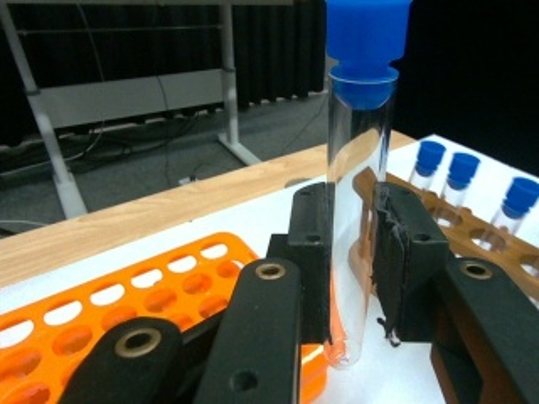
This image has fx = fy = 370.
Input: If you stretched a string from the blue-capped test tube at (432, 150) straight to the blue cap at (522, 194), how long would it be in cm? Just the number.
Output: 5.8
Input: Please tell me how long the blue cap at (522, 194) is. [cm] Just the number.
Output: 2.2
